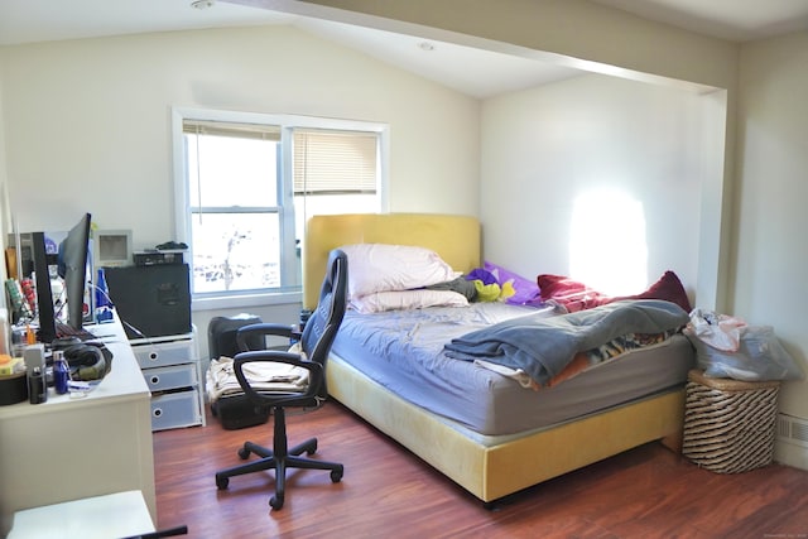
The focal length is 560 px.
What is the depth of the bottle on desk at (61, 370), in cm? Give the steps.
Edges: (58, 350), (63, 394)
Physical size ~ 13.5 cm
Size in the image = sqrt((63 - 58)**2 + (394 - 350)**2) = 44 px
Depth = focal length * physical size / size in the image = 560 * 13.5 / 44 = 171.8 cm
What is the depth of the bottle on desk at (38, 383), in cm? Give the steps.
Edges: (36, 367), (38, 404)
Physical size ~ 10.8 cm
Size in the image = sqrt((38 - 36)**2 + (404 - 367)**2) = 37 px
Depth = focal length * physical size / size in the image = 560 * 10.8 / 37 = 163.5 cm
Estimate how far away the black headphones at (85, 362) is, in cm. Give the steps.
Edges: (52, 350), (112, 355)
Physical size ~ 21.6 cm
Size in the image = sqrt((112 - 52)**2 + (355 - 350)**2) = 60 px
Depth = focal length * physical size / size in the image = 560 * 21.6 / 60 = 201.6 cm
